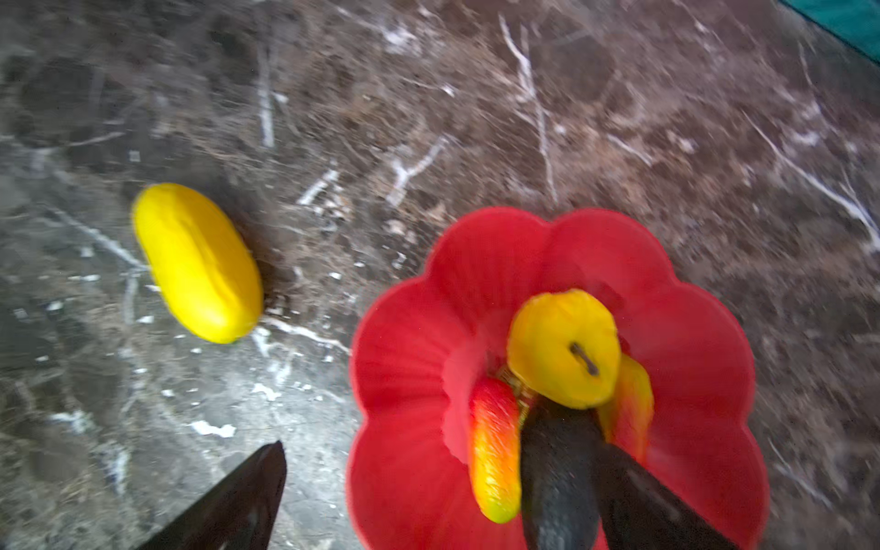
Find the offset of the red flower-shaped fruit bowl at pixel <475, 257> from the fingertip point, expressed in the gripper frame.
2.9cm right, 0.4cm up and 13.6cm forward, relative to the hand.
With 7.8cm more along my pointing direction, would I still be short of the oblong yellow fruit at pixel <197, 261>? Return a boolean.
true
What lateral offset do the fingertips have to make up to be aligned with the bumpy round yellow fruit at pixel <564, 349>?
7.3cm right, approximately.
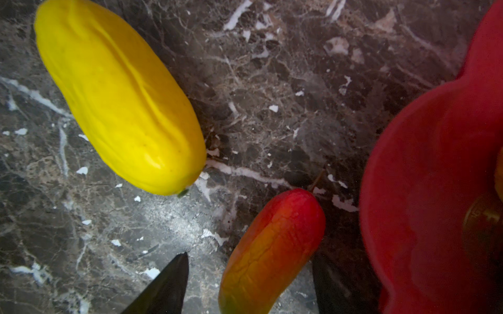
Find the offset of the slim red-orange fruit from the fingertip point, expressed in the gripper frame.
0.9cm right, 0.8cm up and 0.2cm back, relative to the hand.
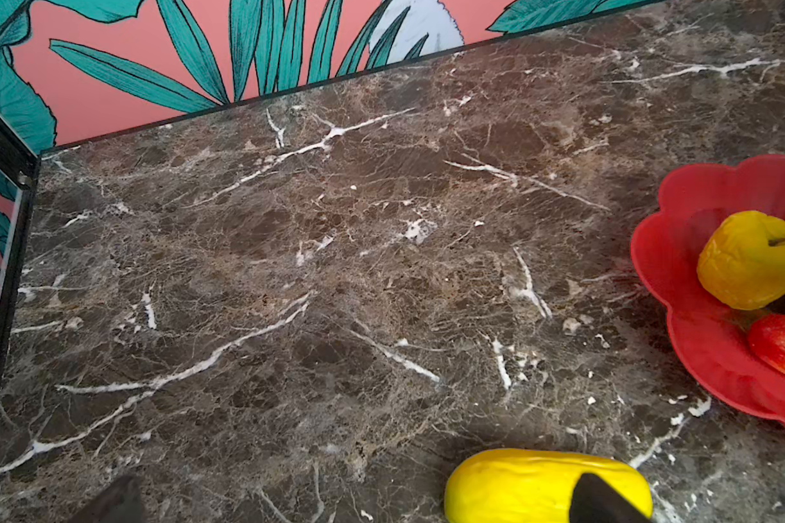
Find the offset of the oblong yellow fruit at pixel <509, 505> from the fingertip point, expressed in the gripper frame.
9.6cm right, 16.3cm down and 11.1cm forward, relative to the hand.
